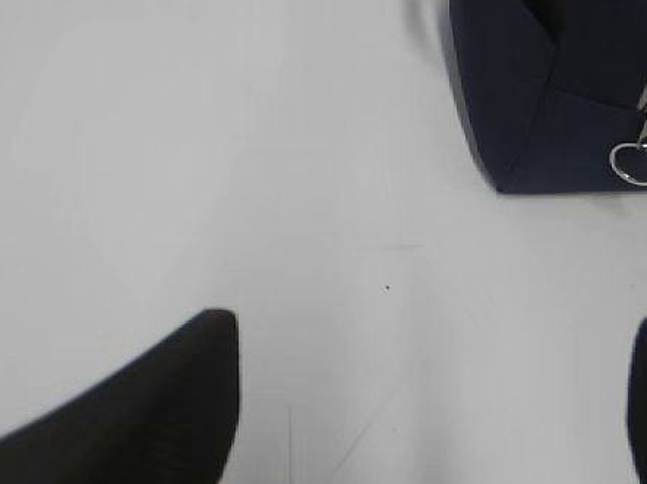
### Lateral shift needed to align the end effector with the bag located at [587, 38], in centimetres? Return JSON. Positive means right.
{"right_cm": 7.5}

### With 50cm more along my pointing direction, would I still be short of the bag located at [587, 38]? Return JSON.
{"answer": false}

